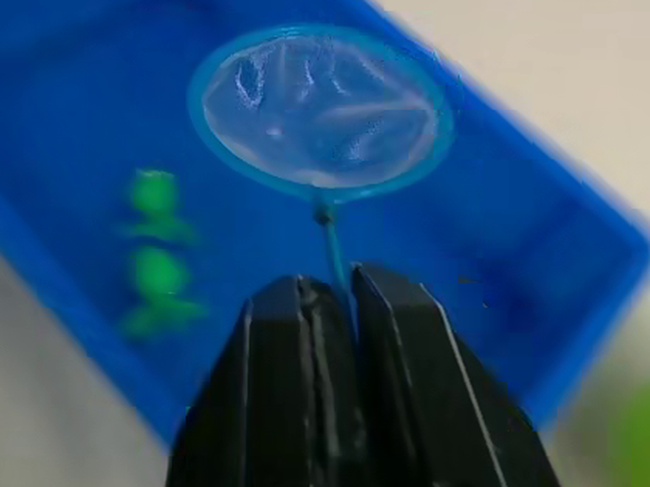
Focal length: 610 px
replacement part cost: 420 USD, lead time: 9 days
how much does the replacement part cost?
The replacement part costs 420 USD.
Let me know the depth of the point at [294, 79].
19.1 cm
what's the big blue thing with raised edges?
It's a shallow plastic tray.
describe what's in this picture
A black gripper holds a small teal-rimmed net over a blue tray with two blurry green objects in it.
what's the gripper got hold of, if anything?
the handle of a small net
